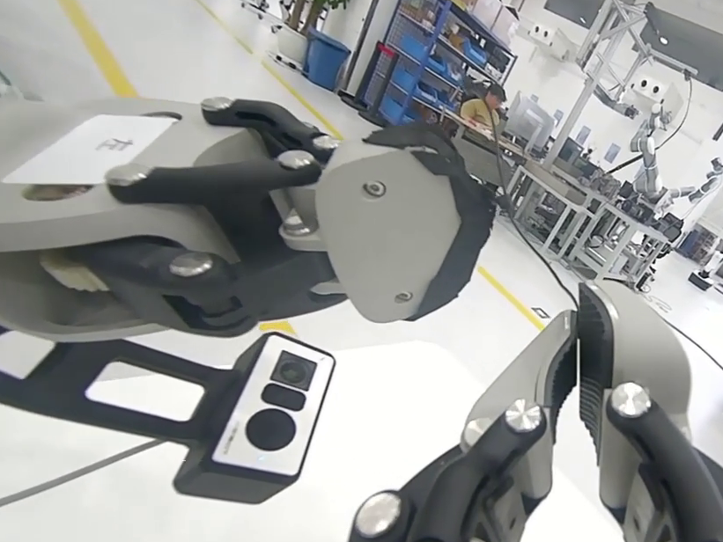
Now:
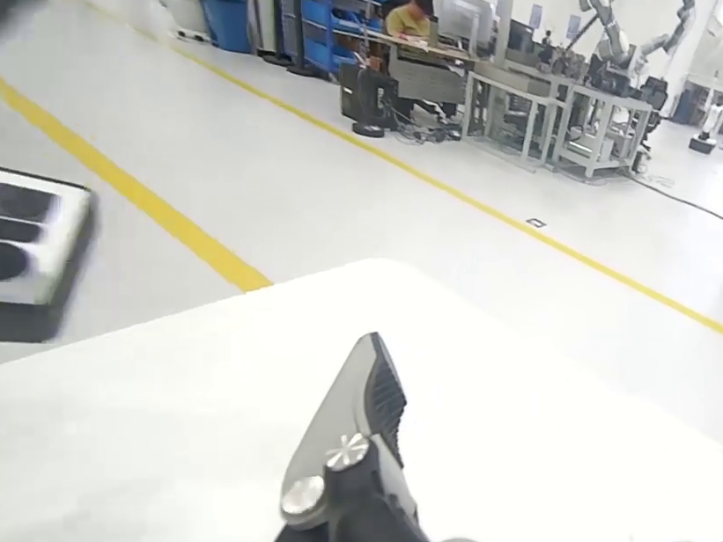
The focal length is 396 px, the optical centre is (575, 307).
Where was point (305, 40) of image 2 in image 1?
[385, 96]
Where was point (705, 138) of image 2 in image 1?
[705, 276]
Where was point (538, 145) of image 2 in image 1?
[559, 242]
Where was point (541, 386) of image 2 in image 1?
[563, 536]
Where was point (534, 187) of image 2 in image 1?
[546, 278]
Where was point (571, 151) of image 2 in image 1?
[587, 256]
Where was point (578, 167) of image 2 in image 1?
[589, 271]
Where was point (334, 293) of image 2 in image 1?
[382, 375]
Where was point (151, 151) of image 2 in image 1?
hidden
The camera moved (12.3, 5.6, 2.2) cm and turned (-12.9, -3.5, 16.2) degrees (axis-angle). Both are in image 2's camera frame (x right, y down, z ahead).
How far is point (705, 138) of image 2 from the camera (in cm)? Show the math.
Same point in image 1: (705, 276)
Lens distortion: small
Without the rotation = (705, 276) rotated by (12.9, 3.5, -16.2) degrees = (712, 140)
Parallax in x = 712 - 705 = 7 px, too small to triangulate
Depth by eye ~ 625.4 cm
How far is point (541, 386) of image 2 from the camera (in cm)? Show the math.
Same point in image 1: (563, 536)
Lens distortion: small
Without the rotation = (563, 536) rotated by (12.9, 3.5, -16.2) degrees = (634, 423)
Parallax in x = 634 - 541 = 93 px
Pixels from centre = 634 - 575 = 59 px
Depth = (focal length * move right - pixels from centre * move ahead) / parallax = (396 * 12.3 - 59 * 2.2) / 93 = (4870.8 - 129.8) / 93 = 4741 / 93 = 51.0 cm
